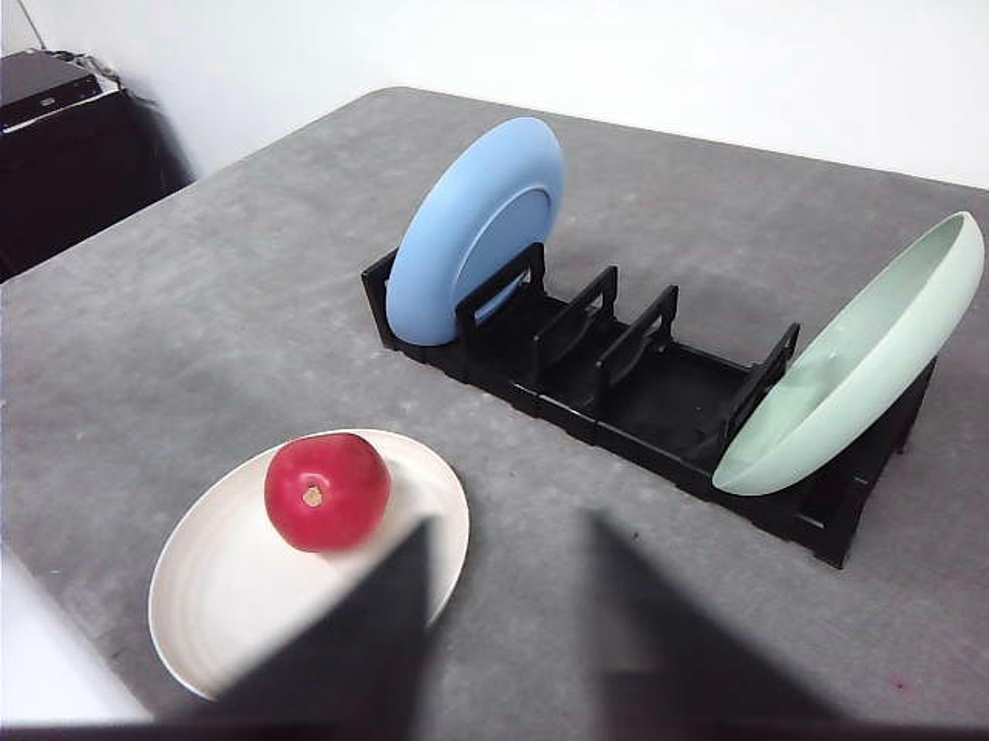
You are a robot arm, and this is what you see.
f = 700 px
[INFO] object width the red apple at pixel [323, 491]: 7.5 cm
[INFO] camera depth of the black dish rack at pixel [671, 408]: 51.9 cm
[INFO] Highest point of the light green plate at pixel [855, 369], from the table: 18.4 cm
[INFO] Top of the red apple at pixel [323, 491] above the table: 8.0 cm
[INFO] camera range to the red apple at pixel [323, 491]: 41.7 cm
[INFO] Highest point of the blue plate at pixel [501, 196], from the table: 18.5 cm
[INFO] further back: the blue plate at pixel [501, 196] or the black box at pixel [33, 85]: the black box
